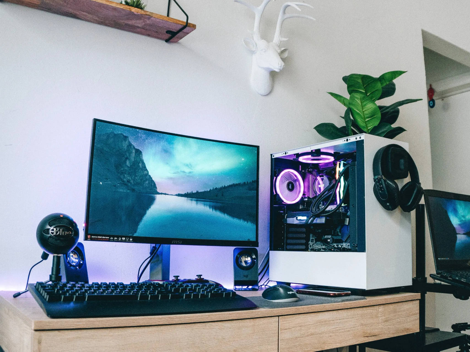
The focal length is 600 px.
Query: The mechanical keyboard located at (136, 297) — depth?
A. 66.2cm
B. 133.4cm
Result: B
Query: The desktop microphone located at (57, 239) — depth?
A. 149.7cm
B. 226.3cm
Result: A
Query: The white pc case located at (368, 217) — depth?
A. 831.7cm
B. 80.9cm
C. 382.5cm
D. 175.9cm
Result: D
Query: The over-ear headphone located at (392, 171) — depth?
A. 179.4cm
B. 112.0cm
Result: A
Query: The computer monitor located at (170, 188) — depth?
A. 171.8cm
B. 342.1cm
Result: A
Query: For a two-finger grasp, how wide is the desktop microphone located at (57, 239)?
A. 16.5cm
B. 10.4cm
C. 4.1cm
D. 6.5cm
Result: B
